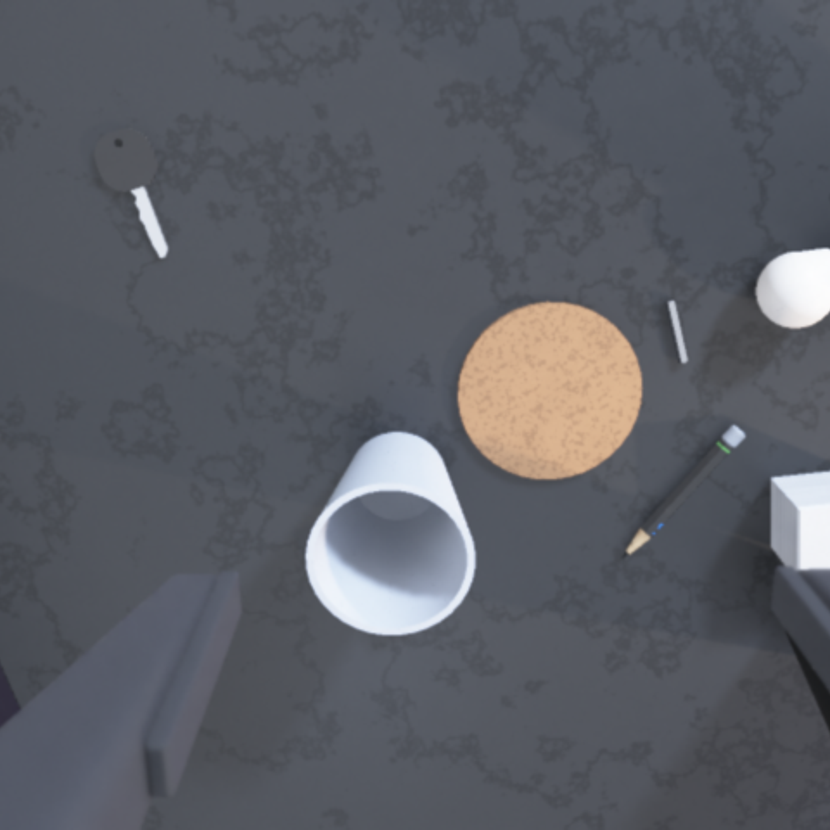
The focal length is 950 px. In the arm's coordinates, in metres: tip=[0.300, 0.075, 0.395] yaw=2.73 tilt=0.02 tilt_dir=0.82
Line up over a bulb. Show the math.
Bulb: at (813, 279)
Where the gripper would land: (449, 230)
Gap right in the picture: about 0.158 m
Gap up in the picture: about -0.018 m
Picture right, in the arm's axes = (cos(yaw), sin(yaw)) = (cos(2.73), sin(2.73)) = (-0.916, 0.400)
Picture up, in the arm's axes = (-sin(yaw), cos(yaw)) = (-0.400, -0.916)
Move = gap right * picture right + gap up * picture up = 0.158 * (-0.916, 0.400) + (-0.018) * (-0.400, -0.916) = (-0.138, 0.080) m
New position = tip + move = (0.300, 0.075) + (-0.138, 0.080) = (0.162, 0.155) m
Length of the move = sqrt((-0.138)^2 + 0.080^2) = 0.160 m
Lined up already (within 0.02 m)? 0.160 >= 0.02, so no
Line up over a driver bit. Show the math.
Driver bit: at (676, 331)
Where the gripper would land: (449, 230)
Gap right in the picture: about 0.108 m
Gap up in the picture: about -0.048 m
Picture right, in the arm's axes = (cos(yaw), sin(yaw)) = (cos(2.73), sin(2.73)) = (-0.916, 0.400)
Picture up, in the arm's axes = (-sin(yaw), cos(yaw)) = (-0.400, -0.916)
Move = gap right * picture right + gap up * picture up = 0.108 * (-0.916, 0.400) + (-0.048) * (-0.400, -0.916) = (-0.080, 0.087) m
New position = tip + move = (0.300, 0.075) + (-0.080, 0.087) = (0.220, 0.162) m
Length of the move = sqrt((-0.080)^2 + 0.087^2) = 0.118 m
Lined up already (within 0.02 m)? 0.118 >= 0.02, so no
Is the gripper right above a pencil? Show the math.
Pencil: at (687, 486)
Where the gripper would land: (449, 230)
Gap right in the picture: about 0.119 m
Gap up in the picture: about -0.127 m
Picture right, in the arm's axes = (cos(yaw), sin(yaw)) = (cos(2.73), sin(2.73)) = (-0.916, 0.400)
Picture up, in the arm's axes = (-sin(yaw), cos(yaw)) = (-0.400, -0.916)
Move = gap right * picture right + gap up * picture up = 0.119 * (-0.916, 0.400) + (-0.127) * (-0.400, -0.916) = (-0.058, 0.164) m
New position = tip + move = (0.300, 0.075) + (-0.058, 0.164) = (0.242, 0.239) m
Length of the move = sqrt((-0.058)^2 + 0.164^2) = 0.174 m
Lined up (within 0.02 m)? 0.174 >= 0.02, so no
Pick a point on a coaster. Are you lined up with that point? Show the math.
Coaster: at (549, 389)
Where the gripper would land: (449, 230)
Gap right in the picture: about 0.048 m
Gap up in the picture: about -0.077 m
Picture right, in the arm's axes = (cos(yaw), sin(yaw)) = (cos(2.73), sin(2.73)) = (-0.916, 0.400)
Picture up, in the arm's axes = (-sin(yaw), cos(yaw)) = (-0.400, -0.916)
Move = gap right * picture right + gap up * picture up = 0.048 * (-0.916, 0.400) + (-0.077) * (-0.400, -0.916) = (-0.013, 0.090) m
New position = tip + move = (0.300, 0.075) + (-0.013, 0.090) = (0.287, 0.165) m
Length of the move = sqrt((-0.013)^2 + 0.090^2) = 0.091 m
Lined up (within 0.02 m)? 0.091 >= 0.02, so no
